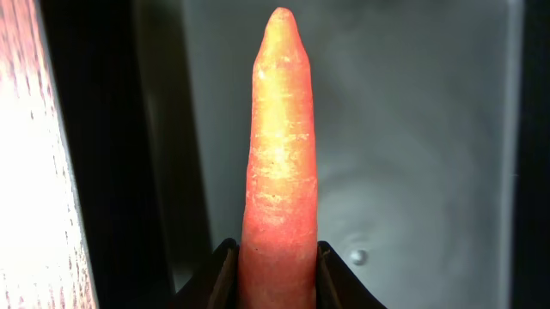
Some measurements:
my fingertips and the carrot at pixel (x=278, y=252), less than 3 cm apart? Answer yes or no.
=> yes
